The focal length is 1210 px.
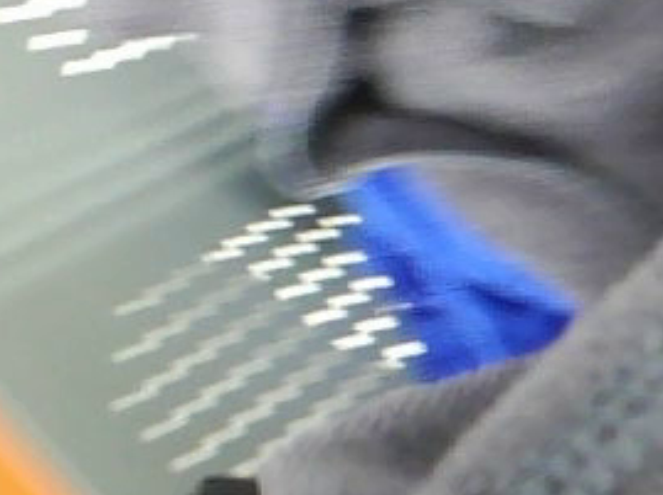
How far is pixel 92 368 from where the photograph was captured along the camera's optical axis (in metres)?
0.293

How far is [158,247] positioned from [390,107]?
0.094 metres

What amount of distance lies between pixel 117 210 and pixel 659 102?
0.156m

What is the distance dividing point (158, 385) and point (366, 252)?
0.077 meters

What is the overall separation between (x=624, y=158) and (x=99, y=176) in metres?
0.147

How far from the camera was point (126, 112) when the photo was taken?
1.070 feet

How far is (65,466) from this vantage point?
0.271m

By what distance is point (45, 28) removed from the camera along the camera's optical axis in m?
0.293

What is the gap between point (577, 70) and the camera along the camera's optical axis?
0.724ft

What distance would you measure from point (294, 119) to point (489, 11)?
0.142 feet

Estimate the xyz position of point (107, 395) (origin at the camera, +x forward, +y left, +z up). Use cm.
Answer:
(28.9, 5.4, -3.6)

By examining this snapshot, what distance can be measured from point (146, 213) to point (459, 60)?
0.122 m

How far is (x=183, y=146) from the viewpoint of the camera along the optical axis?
1.114 ft

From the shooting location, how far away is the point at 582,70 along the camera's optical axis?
0.220 metres

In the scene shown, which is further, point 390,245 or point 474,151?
point 390,245

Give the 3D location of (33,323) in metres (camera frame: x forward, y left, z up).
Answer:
(0.295, 0.073, -0.019)

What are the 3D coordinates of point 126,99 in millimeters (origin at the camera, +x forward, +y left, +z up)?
(325, 55, 40)

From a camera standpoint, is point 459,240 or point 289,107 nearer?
point 289,107

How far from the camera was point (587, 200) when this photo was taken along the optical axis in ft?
0.799

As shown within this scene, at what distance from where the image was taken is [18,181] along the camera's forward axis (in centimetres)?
30.4
